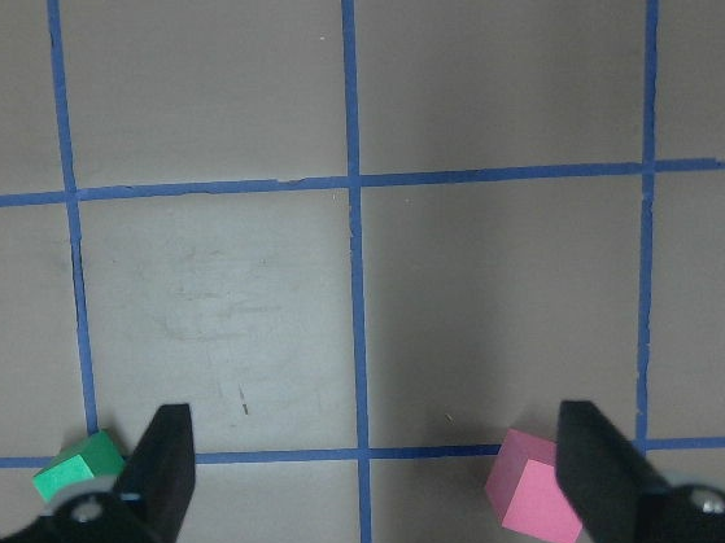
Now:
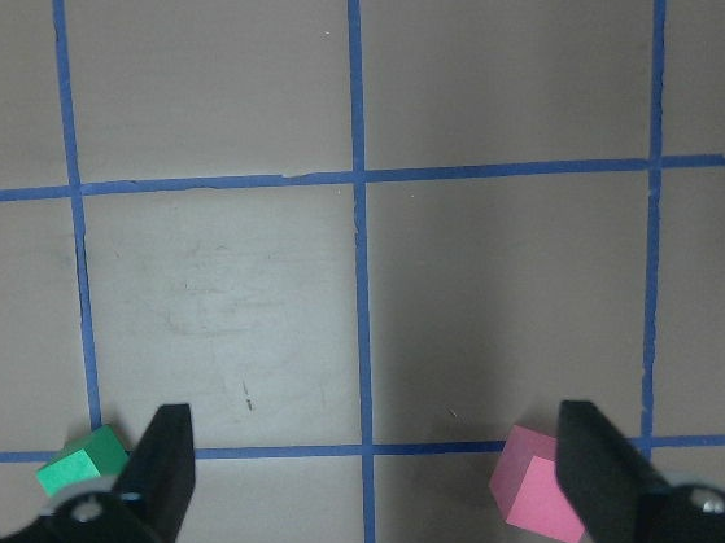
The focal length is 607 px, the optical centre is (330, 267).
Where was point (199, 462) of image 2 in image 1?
[197, 464]
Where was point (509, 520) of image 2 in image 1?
[504, 523]
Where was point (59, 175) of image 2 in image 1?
[54, 181]
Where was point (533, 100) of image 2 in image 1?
[527, 105]
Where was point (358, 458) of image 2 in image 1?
[354, 462]
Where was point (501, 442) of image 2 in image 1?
[496, 446]
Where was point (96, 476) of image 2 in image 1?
[93, 479]
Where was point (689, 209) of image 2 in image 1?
[682, 212]
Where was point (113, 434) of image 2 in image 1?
[109, 439]
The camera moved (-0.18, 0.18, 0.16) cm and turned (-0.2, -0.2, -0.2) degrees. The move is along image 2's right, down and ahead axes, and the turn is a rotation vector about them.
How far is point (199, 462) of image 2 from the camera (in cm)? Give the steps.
Same point in image 1: (197, 464)
Lens distortion: small
Without the rotation = (197, 464) rotated by (0.2, 0.2, 0.2) degrees = (199, 461)
Shift in y = 461 − 462 = -1 px, too small to triangulate
Depth by eye ≈ 53.8 cm
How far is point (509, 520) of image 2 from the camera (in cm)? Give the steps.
Same point in image 1: (504, 523)
Lens distortion: small
Without the rotation = (504, 523) rotated by (0.2, 0.2, 0.2) degrees = (505, 521)
Shift in x = 505 − 509 = -4 px, too small to triangulate
Depth by eye ≈ 46.9 cm
